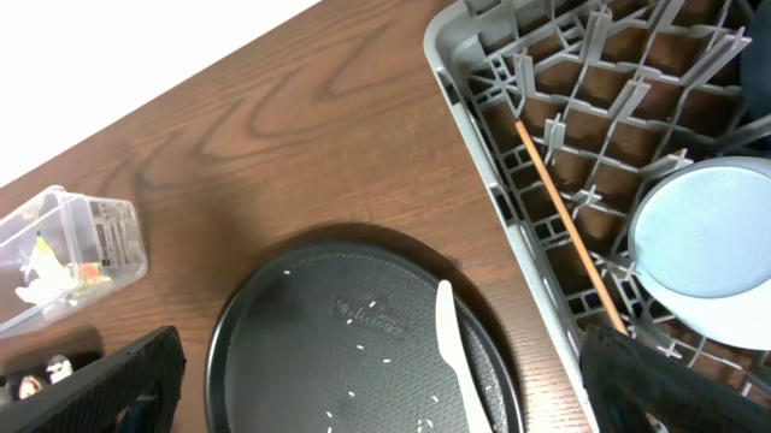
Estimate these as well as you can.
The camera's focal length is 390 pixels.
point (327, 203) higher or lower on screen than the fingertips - higher
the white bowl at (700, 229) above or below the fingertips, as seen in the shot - above
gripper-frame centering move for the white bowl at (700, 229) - 18.8 centimeters right, 3.2 centimeters down
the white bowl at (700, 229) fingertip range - 23.3 centimeters
